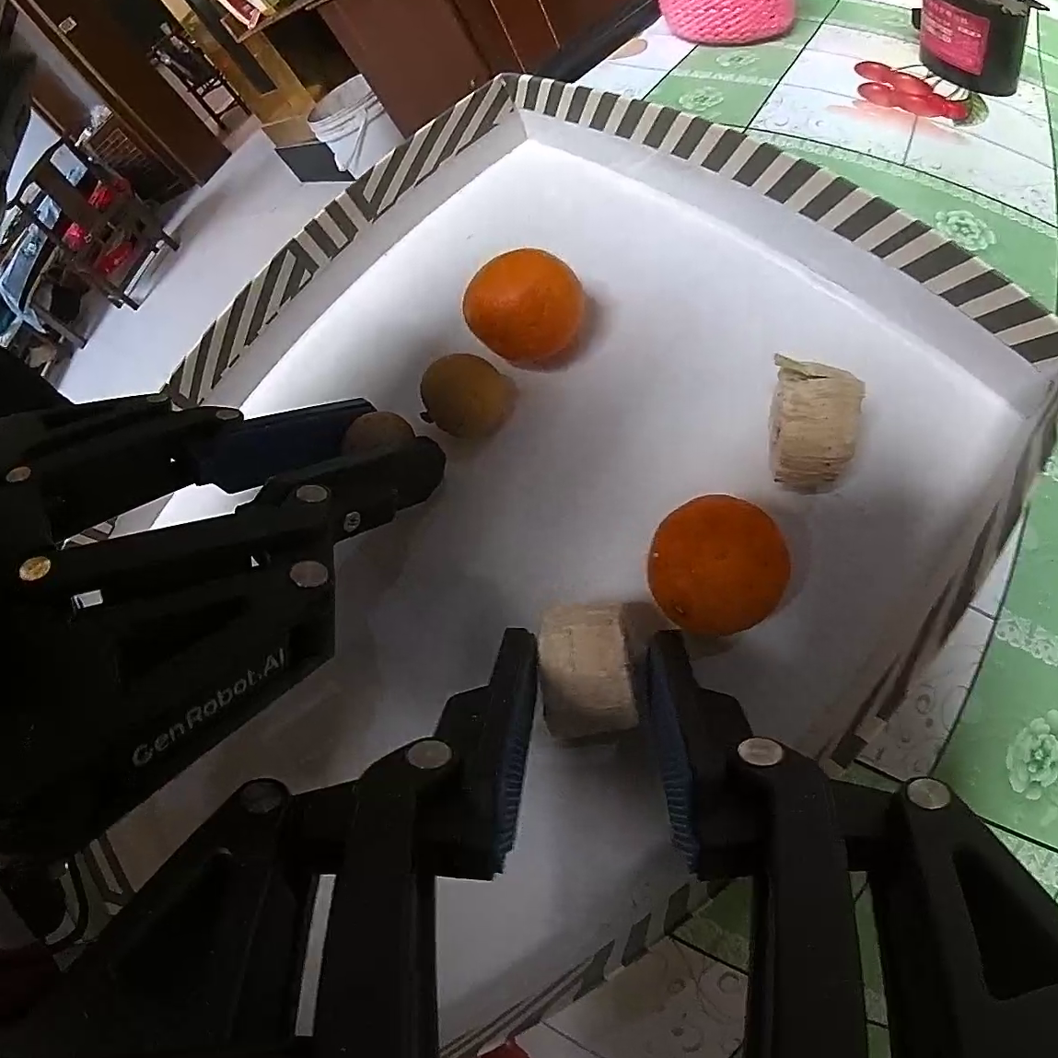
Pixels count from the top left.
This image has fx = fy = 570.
To move the orange near [716, 558] toward the frame edge it is already nearest, should the wrist yaw right or left?
(1) left
(2) right
(1) left
To centre the orange near [716, 558] in a zoomed-in view, which direction should the image itself be dragged, left or right?
(1) left
(2) right
(1) left
